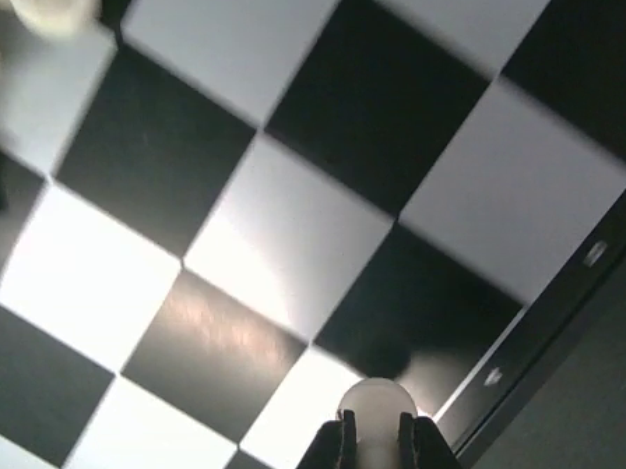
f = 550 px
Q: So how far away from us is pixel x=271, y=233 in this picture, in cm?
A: 11.2cm.
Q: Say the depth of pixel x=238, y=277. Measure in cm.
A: 11.5cm.
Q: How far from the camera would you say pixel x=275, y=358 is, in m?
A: 0.118m.
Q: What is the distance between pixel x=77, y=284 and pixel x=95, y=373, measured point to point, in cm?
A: 2.1cm.
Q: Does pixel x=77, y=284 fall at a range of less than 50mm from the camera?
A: Nope.
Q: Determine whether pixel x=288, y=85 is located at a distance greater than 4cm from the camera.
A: Yep.
